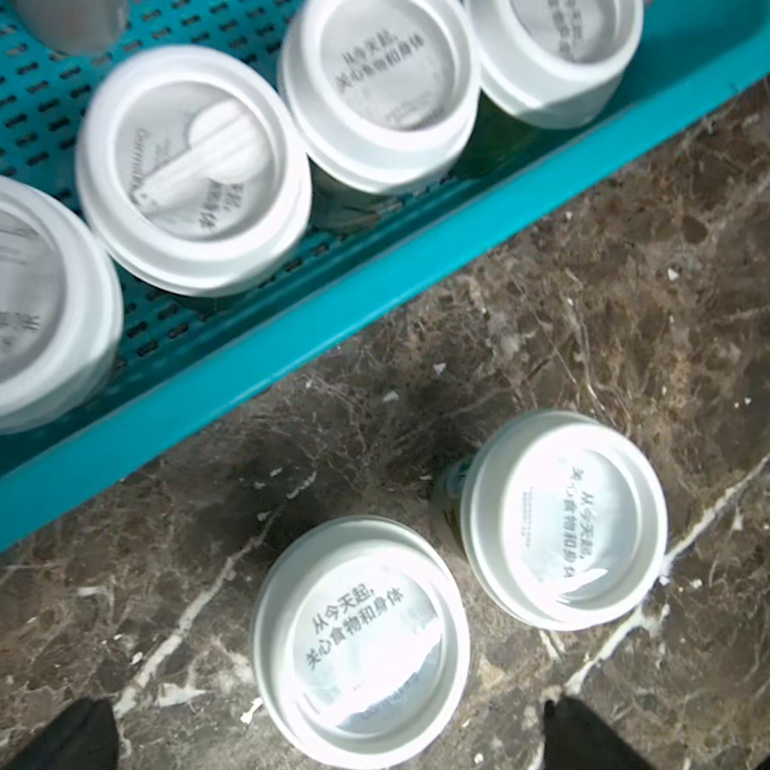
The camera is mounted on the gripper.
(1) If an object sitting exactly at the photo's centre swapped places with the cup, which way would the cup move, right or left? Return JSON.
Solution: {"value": "left"}
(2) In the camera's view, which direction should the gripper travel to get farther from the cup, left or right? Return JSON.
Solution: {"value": "left"}
